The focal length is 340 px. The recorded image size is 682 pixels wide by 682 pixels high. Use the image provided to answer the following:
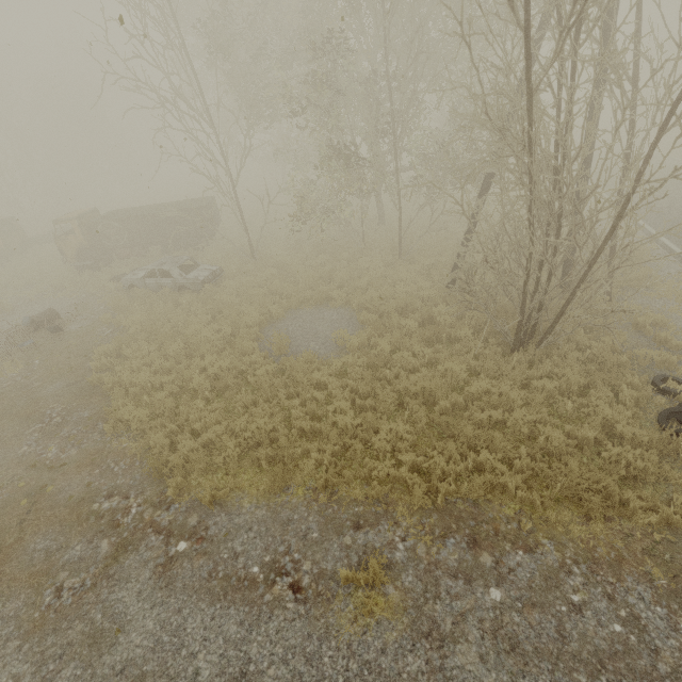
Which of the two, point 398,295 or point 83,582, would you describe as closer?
point 83,582

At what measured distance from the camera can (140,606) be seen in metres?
5.14

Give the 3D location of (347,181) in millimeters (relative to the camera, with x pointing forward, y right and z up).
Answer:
(13938, 283, 6511)

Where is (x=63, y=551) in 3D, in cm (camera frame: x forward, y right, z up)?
(598, -487, -369)

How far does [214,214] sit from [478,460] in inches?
741

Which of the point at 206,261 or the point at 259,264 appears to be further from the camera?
the point at 206,261

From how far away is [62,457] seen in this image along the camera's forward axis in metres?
7.80

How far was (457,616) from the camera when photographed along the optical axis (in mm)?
4641

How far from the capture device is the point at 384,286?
11.9 m

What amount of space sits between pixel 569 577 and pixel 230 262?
51.1 feet

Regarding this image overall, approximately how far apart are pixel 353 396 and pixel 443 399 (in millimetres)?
2084

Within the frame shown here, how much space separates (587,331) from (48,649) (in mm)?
12830

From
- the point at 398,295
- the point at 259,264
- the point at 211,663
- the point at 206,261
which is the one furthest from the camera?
the point at 206,261

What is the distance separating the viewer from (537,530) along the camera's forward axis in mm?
5438

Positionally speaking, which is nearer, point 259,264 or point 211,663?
point 211,663

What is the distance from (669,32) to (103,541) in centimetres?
1389

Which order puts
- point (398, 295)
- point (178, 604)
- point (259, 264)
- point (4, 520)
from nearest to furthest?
point (178, 604)
point (4, 520)
point (398, 295)
point (259, 264)

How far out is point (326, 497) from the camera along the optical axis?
6246 millimetres

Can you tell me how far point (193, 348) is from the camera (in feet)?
34.9

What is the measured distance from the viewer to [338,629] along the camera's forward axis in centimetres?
466

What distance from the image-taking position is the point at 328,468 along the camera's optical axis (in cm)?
667

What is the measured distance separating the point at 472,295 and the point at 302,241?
462 inches
